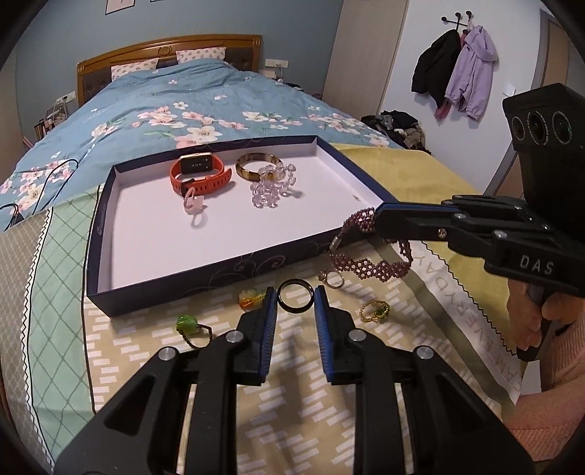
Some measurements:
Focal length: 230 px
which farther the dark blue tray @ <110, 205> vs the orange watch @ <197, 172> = the orange watch
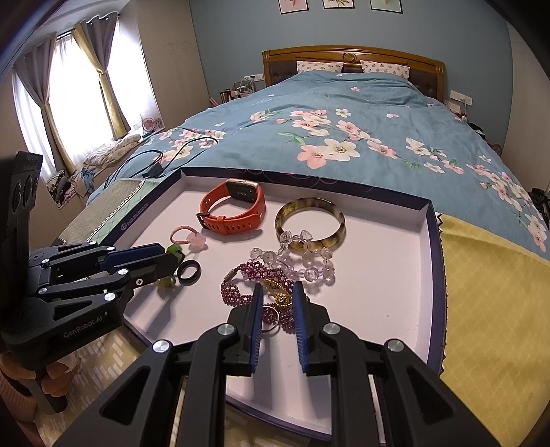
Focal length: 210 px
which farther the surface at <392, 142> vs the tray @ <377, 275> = the surface at <392, 142>
